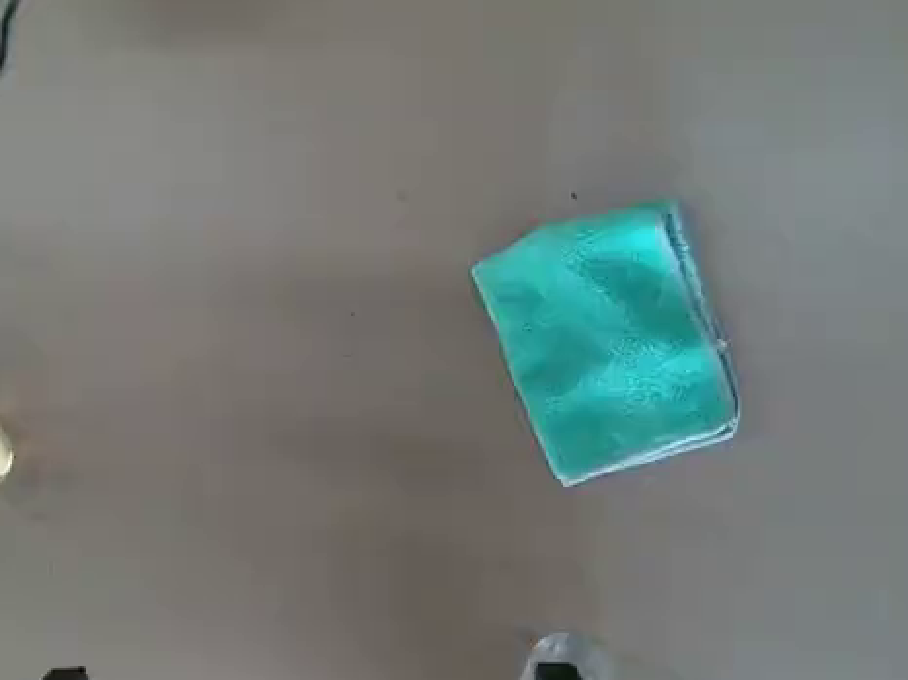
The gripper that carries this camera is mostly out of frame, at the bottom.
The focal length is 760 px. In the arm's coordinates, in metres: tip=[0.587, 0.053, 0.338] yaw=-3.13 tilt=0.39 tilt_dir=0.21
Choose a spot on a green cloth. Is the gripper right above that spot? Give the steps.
Green cloth: at (606, 332)
Where the gripper would land: (553, 397)
Error right in the image ≈ 0.029 m
Error up in the image ≈ 0.041 m
Image right, in the arm's axes = (cos(yaw), sin(yaw)) = (cos(-3.13), sin(-3.13)) = (-1.000, -0.012)
Image up, in the arm's axes = (-sin(yaw), cos(yaw)) = (0.012, -1.000)
Move = error right × image right + error up × image up = 0.029 × (-1.000, -0.012) + 0.041 × (0.012, -1.000) = (-0.029, -0.041) m
Goal = tip + move = (0.587, 0.053) + (-0.029, -0.041) = (0.558, 0.012) m
Distance to move = √((-0.029)² + (-0.041)²) = 0.050 m
Lined up (within 0.02 m)? 0.050 ≥ 0.02, so no
